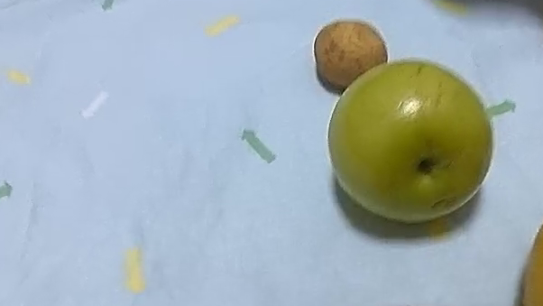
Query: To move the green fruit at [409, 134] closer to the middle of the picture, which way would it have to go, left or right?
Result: left
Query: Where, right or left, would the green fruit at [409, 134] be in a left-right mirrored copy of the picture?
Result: left
